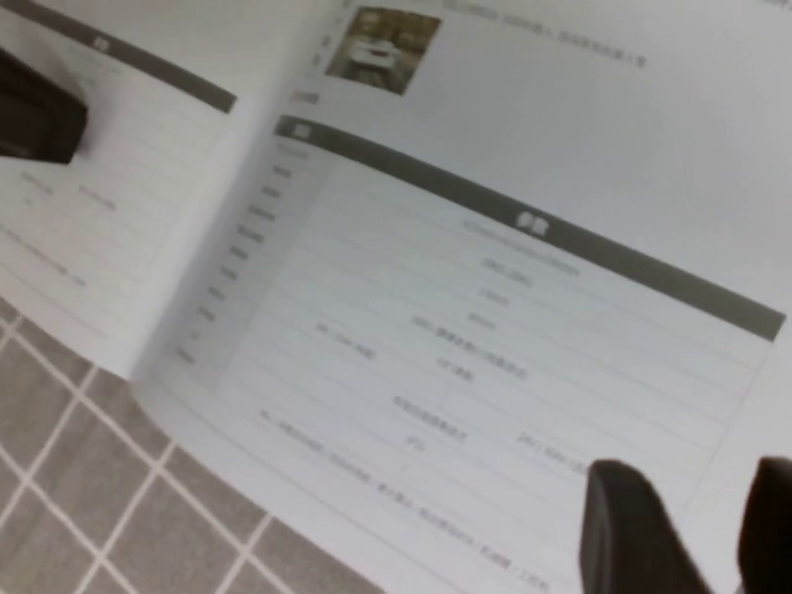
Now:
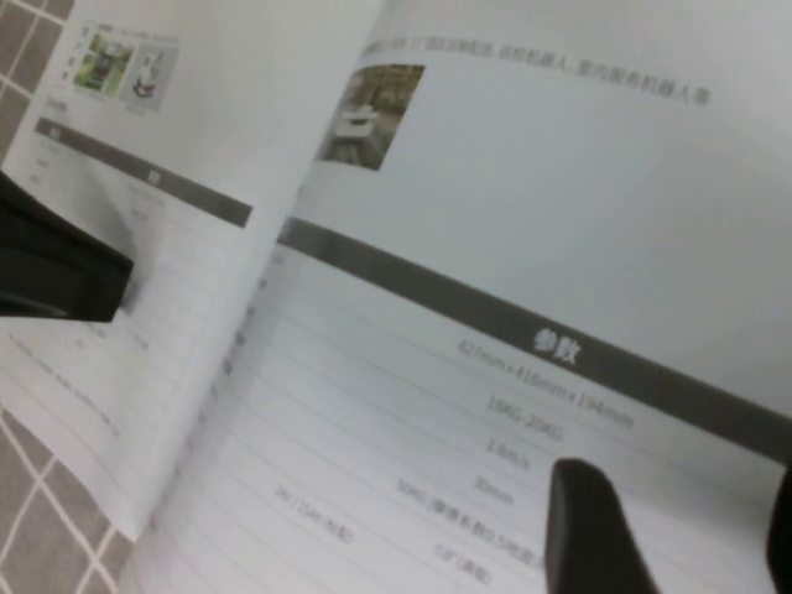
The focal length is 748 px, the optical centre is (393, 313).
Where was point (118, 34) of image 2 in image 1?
out of view
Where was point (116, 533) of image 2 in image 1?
[100, 371]
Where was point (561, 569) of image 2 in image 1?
on the gripper
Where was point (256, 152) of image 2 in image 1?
[235, 46]
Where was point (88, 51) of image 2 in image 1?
out of view
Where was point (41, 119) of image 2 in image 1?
out of view
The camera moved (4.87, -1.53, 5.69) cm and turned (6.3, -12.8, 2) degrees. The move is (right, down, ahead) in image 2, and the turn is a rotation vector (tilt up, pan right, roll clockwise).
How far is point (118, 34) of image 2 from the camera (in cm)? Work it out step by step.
Same point in image 1: out of view, so can't triangulate
Depth by eye ≈ 32.3 cm
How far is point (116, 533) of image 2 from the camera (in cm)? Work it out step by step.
Same point in image 1: (100, 371)
Lens distortion: small
With the camera's turn undone = (100, 371) rotated by (-6.3, 12.8, -2) degrees = (281, 456)
Parallax in x = 281 - 116 = 165 px
Pixels from centre = 281 - 393 = -112 px
Depth = (focal length * move right - pixels from centre * move ahead) / parallax = (748 * 4.87 - (-112) * 5.69) / 165 = (3642.76 - (-637.28)) / 165 = 4280.04 / 165 = 25.9 cm
